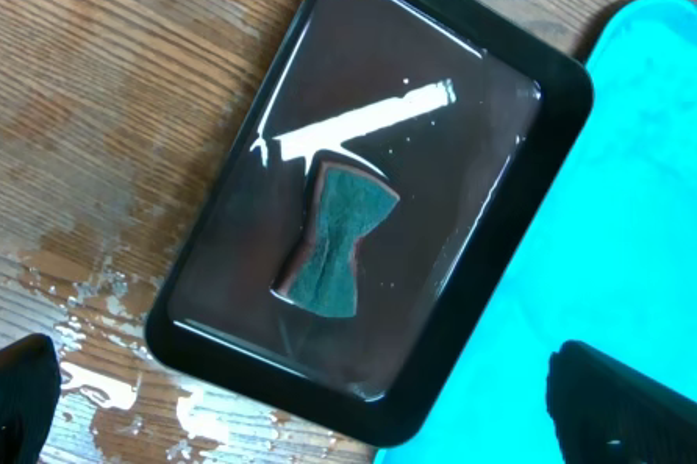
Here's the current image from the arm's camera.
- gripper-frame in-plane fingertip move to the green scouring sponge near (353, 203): 3cm right, 7cm down
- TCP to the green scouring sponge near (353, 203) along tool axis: 20cm
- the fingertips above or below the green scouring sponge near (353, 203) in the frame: below
